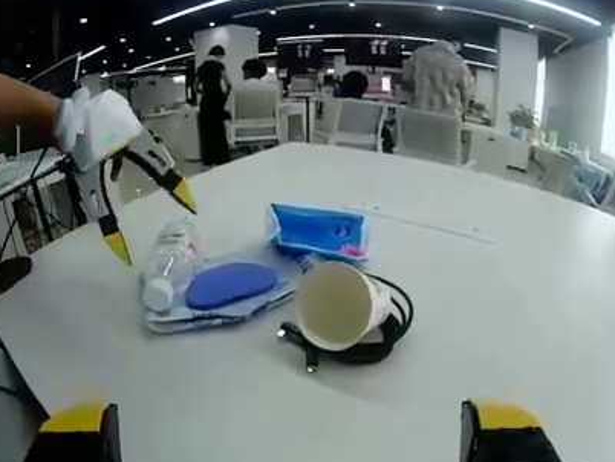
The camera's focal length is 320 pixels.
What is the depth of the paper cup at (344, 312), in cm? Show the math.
True size ≈ 7.0 cm
Endpoints: (307, 274), (366, 334)
Apparent size = √((366 - 307)² + (334 - 274)²) = 84 px
Depth = focal length · true size / apparent size = 320 · 7.0 / 84 = 26.7 cm
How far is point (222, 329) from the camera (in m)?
0.328
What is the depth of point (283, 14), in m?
4.569
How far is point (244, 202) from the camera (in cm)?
64.7
